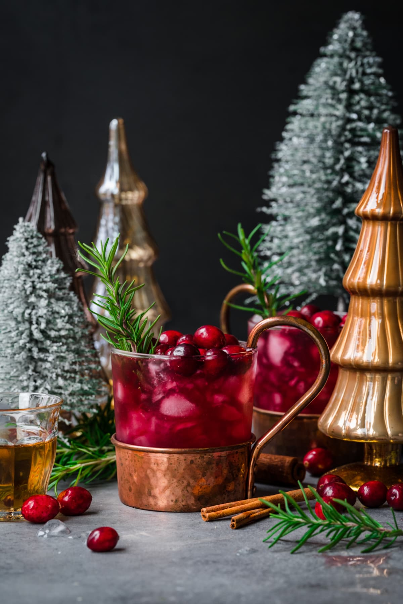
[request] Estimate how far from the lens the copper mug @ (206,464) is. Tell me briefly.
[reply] That's 74.1 centimetres.
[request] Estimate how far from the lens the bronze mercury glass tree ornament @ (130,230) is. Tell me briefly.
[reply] That's 103.9 centimetres.
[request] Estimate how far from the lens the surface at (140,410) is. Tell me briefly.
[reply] That's 74.3 centimetres.
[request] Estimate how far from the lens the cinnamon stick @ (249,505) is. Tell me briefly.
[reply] That's 73.4 centimetres.
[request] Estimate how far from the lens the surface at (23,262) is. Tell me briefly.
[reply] That's 82.6 centimetres.
